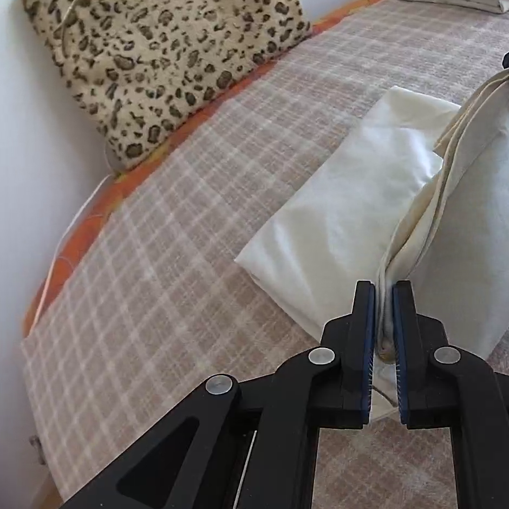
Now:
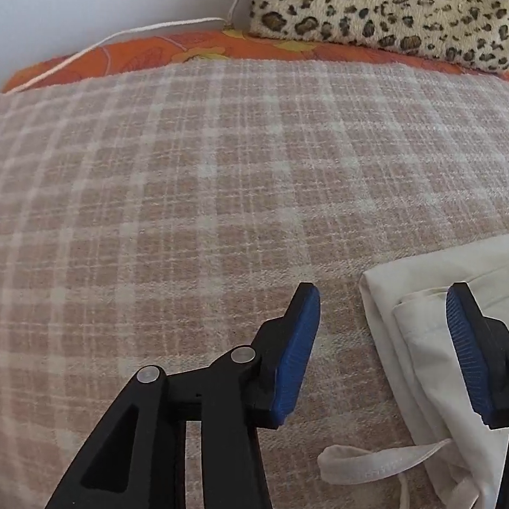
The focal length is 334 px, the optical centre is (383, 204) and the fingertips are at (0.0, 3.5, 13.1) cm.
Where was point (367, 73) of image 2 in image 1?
[206, 130]
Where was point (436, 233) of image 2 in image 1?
[281, 199]
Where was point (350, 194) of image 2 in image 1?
[222, 219]
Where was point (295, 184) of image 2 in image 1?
[192, 239]
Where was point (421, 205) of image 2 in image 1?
[266, 189]
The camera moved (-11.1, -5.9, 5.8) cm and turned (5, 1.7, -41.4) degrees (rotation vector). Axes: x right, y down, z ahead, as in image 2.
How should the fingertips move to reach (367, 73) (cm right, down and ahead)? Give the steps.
In image 1: (206, 130)
Lens distortion: too large to triangulate
Estimated depth: about 31.5 cm
Right of the camera: about -1.6 cm
Down from the camera: about -13.0 cm
Offset = (right, down, depth) - fingertips = (-1.6, -13.0, 31.5) - (0.0, 3.5, 13.1) = (-1.6, -16.5, 18.4) cm
Would closing now pinch that exact spot? no
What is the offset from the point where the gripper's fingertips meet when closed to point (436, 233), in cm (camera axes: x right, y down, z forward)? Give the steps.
In image 1: (281, 199)
Lens distortion: small
Corrected for the turn = (281, 199) rotated by (-5, -1.7, 41.4) degrees = (291, 156)
Shift in x = 291 - 436 = -145 px
Pixels from centre = 291 - 383 = -92 px
Depth = (focal length * move right - pixels from centre * move ahead) / shift = (334 * (-11.1) - (-92) * 5.8) / (-145) = (-3707.4 - (-533.6)) / (-145) = -3173.8 / (-145) = 21.9 cm
Right of the camera = (x - centre x) * depth / focal length = (436 - 383) * 21.9 / 334 = 3.5 cm
Down from the camera = (y - centre y) * depth / focal length = (233 - 204) * 21.9 / 334 = 1.9 cm
Offset = (right, down, depth) - fingertips = (3.5, 1.9, 21.9) - (0.0, 3.5, 13.1) = (3.5, -1.6, 8.8) cm
Would closing now pinch that exact spot? no
